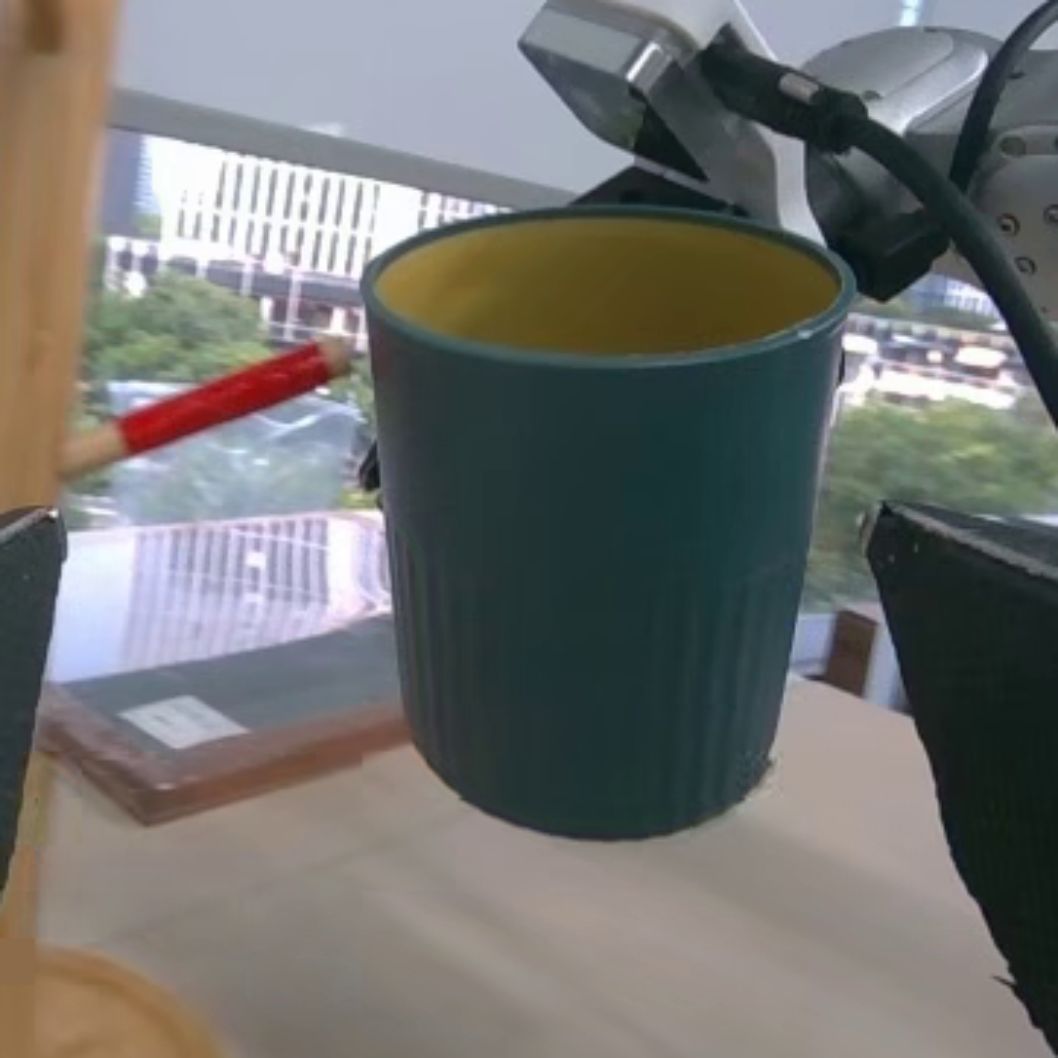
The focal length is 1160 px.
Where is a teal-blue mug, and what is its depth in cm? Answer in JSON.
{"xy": [606, 381], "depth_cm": 16.2}
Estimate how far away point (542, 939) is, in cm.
38.4
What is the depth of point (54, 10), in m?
0.188
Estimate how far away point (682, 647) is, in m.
0.179
